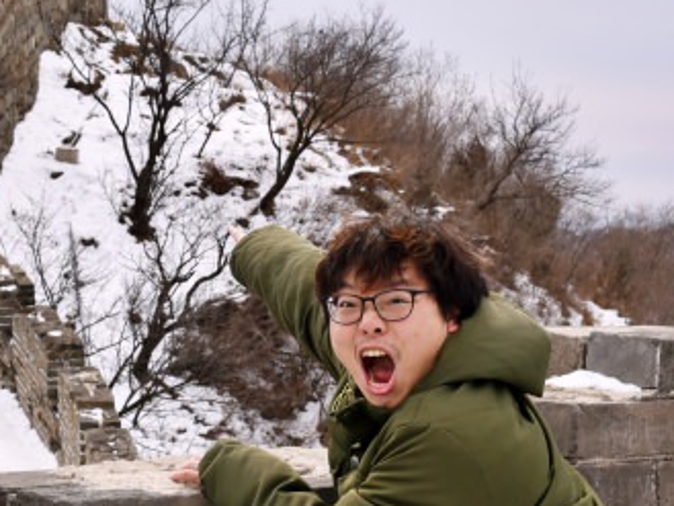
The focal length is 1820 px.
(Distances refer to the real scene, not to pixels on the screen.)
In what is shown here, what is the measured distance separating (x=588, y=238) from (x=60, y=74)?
16.4 metres

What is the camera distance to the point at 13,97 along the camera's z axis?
106 ft

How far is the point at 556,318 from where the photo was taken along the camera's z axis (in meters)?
37.6

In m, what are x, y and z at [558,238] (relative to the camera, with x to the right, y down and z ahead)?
(5.32, -0.34, 44.70)

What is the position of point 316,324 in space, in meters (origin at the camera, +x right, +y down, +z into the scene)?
(-0.05, 0.16, 4.14)

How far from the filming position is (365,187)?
36373 mm

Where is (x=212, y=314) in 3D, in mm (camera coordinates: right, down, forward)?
(-2002, 986, 29121)

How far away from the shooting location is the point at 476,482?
11.0 feet

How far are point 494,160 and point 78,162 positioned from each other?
14744mm

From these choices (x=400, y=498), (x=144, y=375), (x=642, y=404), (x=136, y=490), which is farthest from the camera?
(x=144, y=375)

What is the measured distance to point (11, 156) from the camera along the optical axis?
32333 millimetres

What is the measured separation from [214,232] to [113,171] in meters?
2.60

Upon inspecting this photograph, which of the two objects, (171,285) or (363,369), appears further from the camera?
(171,285)

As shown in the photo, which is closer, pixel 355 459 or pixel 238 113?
pixel 355 459

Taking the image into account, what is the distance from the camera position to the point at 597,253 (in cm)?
4606

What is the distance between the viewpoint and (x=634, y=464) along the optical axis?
476 cm

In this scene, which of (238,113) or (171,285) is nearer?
(171,285)

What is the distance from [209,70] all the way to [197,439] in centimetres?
1223

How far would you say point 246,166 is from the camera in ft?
118

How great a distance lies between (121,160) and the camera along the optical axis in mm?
34337

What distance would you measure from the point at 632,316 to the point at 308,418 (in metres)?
14.5

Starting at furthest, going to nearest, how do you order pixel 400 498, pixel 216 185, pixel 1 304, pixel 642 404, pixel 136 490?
pixel 216 185 → pixel 1 304 → pixel 642 404 → pixel 136 490 → pixel 400 498

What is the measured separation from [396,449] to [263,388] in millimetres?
25748
